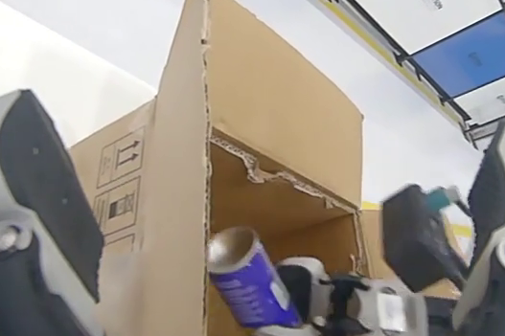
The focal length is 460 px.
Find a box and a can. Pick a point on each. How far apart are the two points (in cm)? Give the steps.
Box: at (261, 131), depth: about 40.9 cm
Can: at (244, 281), depth: about 31.8 cm
Gap in the image plane: about 10.0 cm
Depth gap = 40.9 - 31.8 = 9.1 cm
Total distance = sqrt(gap in the image plane^2 + depth gap^2) = sqrt(10.0^2 + 9.1^2) = 13.5 cm
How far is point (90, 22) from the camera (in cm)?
136.5
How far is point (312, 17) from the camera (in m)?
3.022
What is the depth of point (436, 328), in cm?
31.9
